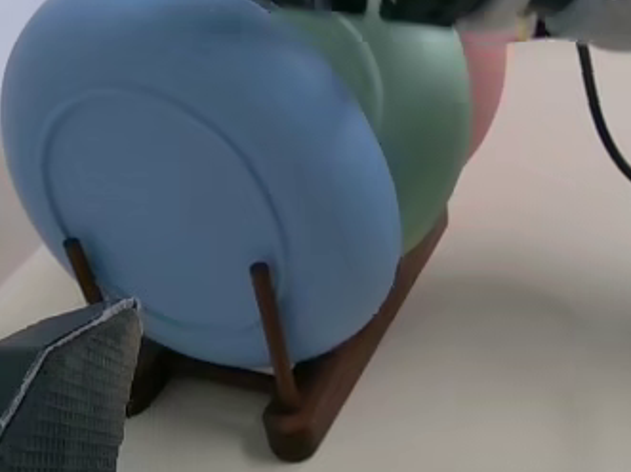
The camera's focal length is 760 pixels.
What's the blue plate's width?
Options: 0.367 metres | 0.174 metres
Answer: 0.174 metres
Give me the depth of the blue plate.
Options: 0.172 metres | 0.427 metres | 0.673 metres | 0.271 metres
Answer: 0.271 metres
